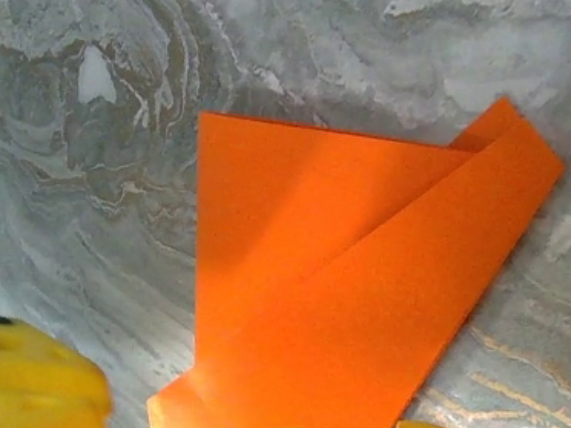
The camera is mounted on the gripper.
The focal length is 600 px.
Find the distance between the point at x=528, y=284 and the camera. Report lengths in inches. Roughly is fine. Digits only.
4
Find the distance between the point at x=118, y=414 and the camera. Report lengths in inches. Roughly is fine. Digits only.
8
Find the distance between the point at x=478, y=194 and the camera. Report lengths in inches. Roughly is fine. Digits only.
4
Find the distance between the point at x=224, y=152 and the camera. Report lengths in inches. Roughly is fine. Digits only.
6
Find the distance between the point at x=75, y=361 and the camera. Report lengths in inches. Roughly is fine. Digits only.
6
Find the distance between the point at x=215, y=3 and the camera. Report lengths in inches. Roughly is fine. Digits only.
6
